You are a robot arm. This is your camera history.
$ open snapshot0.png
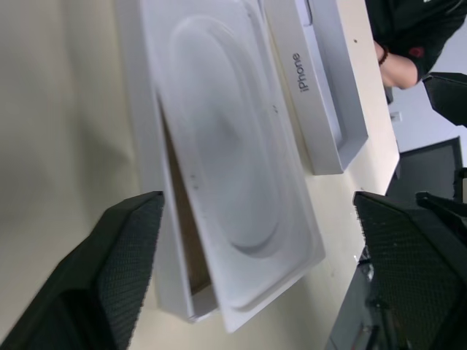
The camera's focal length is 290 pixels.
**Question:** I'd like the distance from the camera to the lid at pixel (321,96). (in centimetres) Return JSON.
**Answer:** {"result_cm": 23.2}

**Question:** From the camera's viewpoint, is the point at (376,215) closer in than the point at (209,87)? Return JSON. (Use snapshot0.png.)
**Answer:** {"result": true}

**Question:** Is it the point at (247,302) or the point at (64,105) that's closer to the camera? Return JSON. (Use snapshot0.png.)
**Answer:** {"result": "point at (64,105)"}

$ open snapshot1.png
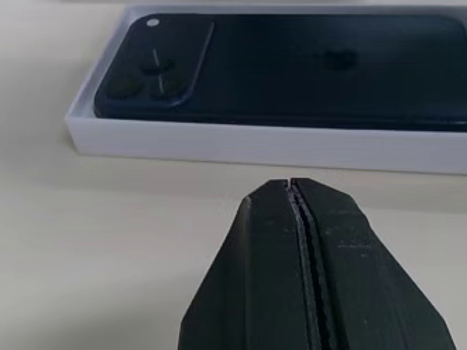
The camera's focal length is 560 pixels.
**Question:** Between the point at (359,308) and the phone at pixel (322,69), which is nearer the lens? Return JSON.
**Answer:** {"result": "point at (359,308)"}

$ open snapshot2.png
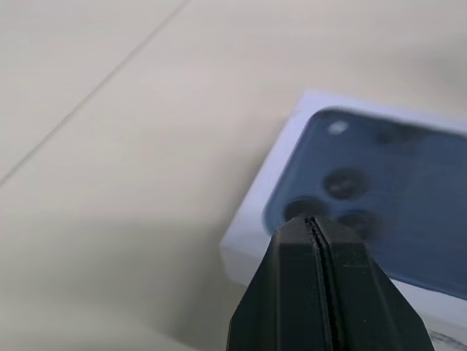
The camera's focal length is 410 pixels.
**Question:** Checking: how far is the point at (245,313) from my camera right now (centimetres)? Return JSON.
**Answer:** {"result_cm": 6.6}

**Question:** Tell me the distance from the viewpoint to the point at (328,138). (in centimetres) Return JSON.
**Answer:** {"result_cm": 16.2}

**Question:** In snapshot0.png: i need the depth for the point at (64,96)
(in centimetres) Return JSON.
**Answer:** {"result_cm": 10.7}

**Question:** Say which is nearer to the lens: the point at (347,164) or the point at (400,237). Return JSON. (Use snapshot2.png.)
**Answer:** {"result": "point at (400,237)"}

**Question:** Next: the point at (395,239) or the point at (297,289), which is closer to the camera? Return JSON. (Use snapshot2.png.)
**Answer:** {"result": "point at (297,289)"}

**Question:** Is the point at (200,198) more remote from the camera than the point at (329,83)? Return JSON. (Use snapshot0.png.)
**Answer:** {"result": false}

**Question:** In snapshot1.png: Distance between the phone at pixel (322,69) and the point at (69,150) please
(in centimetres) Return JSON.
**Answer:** {"result_cm": 11.1}

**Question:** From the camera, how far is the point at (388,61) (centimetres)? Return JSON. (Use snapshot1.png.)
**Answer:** {"result_cm": 22.7}

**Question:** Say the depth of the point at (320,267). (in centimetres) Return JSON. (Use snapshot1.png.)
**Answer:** {"result_cm": 7.0}

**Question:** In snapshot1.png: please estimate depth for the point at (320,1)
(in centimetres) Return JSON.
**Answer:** {"result_cm": 30.3}

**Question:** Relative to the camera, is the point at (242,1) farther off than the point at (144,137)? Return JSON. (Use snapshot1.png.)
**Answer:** {"result": true}

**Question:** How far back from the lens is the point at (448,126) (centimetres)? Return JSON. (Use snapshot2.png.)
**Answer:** {"result_cm": 15.3}

